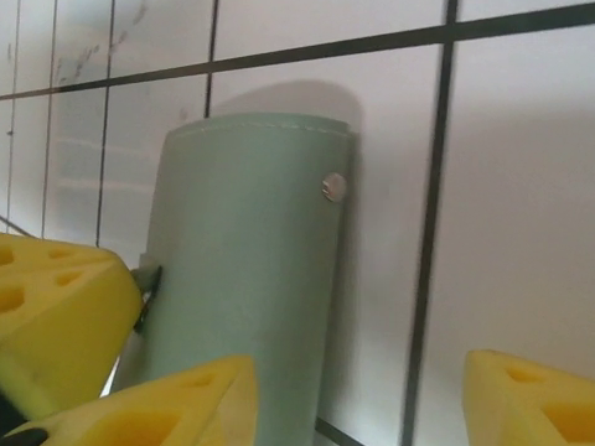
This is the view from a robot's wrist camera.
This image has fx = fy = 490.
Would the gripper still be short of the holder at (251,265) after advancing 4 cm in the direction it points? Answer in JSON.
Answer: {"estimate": false}
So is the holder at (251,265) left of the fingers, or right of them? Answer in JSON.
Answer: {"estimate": "left"}
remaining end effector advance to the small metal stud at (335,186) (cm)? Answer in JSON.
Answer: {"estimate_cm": 3.7}
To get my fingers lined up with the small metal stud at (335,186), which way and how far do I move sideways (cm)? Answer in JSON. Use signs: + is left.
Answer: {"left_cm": 0.5}
